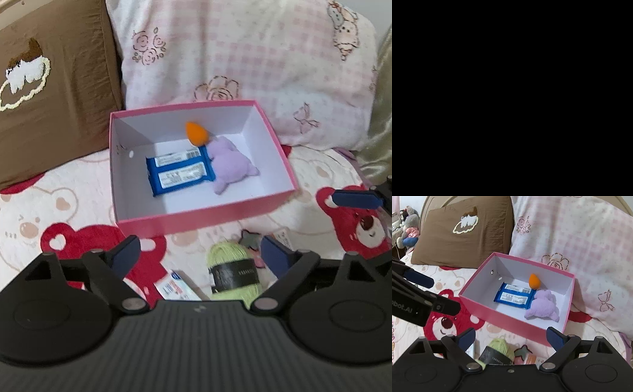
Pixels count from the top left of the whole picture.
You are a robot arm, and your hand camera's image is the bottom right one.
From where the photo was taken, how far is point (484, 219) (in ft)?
1.39

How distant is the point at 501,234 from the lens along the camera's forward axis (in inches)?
17.56

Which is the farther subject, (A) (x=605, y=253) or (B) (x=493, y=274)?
(B) (x=493, y=274)

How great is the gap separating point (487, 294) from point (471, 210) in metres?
0.37

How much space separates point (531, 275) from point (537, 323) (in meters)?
0.16

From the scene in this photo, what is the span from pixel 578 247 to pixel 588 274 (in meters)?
0.09

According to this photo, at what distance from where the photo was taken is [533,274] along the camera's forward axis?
0.43 m

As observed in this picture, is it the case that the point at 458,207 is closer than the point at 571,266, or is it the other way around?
the point at 571,266

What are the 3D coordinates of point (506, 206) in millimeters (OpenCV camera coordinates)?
(-20, -332, 401)

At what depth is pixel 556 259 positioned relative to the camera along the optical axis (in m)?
0.39

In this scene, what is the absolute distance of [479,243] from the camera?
457mm

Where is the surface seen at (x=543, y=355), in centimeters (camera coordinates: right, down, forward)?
(8.8, 17.0, 31.9)

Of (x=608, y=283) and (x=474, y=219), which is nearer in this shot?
(x=608, y=283)

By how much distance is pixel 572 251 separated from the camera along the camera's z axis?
1.146 ft

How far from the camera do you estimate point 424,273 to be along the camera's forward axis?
55.2 cm

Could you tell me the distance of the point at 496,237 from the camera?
449 millimetres

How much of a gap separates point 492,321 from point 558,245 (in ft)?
1.01
